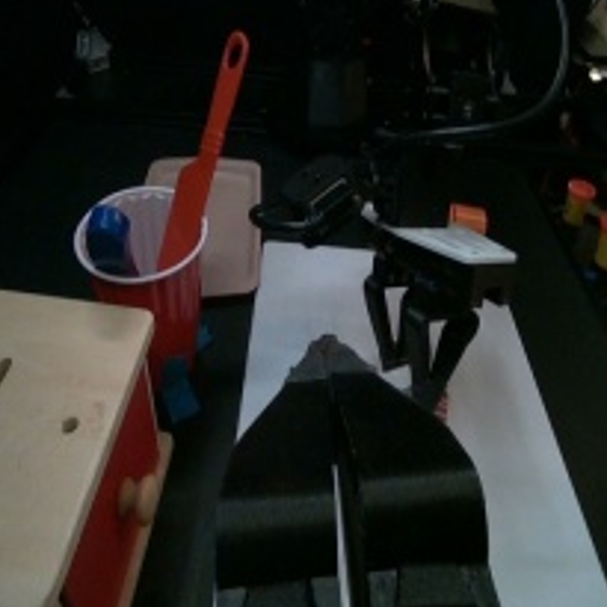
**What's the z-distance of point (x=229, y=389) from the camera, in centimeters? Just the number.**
39.4

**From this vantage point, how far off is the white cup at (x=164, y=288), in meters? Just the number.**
0.323

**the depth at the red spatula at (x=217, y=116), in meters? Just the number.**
0.344

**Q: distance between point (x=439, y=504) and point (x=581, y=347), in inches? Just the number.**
17.9

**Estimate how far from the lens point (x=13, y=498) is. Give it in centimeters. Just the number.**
22.3

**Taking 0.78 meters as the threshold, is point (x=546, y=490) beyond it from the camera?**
No

